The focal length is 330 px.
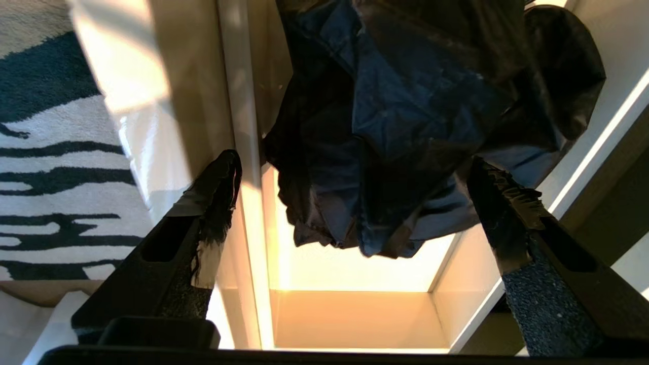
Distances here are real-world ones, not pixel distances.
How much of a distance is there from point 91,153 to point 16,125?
10.9 centimetres

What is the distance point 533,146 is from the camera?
154 mm

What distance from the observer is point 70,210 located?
2.121 ft

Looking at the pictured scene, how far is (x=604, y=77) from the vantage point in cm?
15.1

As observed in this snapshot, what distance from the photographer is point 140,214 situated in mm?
668

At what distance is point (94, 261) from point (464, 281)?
80.6 centimetres

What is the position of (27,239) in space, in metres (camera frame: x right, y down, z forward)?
(-0.640, 0.119, 0.690)

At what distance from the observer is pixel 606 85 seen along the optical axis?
0.536ft

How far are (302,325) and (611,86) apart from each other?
313 millimetres

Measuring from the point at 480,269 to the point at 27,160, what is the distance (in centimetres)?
73.4

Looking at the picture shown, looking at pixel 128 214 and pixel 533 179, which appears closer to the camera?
pixel 533 179

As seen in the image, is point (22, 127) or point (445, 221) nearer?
point (445, 221)

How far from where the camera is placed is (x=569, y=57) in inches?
6.17

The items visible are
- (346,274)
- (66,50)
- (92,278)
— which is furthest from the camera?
(92,278)

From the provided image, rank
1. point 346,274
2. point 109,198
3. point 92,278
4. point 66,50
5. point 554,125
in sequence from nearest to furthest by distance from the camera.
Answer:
point 554,125 → point 346,274 → point 66,50 → point 109,198 → point 92,278

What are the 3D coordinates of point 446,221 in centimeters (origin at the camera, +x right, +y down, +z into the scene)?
(6.8, 2.2, 18.4)

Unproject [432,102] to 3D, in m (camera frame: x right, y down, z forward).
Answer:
(0.042, -0.032, 0.127)

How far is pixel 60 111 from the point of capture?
517 mm

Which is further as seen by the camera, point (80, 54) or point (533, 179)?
point (80, 54)

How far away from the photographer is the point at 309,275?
1.150 ft

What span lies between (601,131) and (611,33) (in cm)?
4.9

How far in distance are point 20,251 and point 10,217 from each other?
4.43 inches

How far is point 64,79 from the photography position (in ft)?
1.595
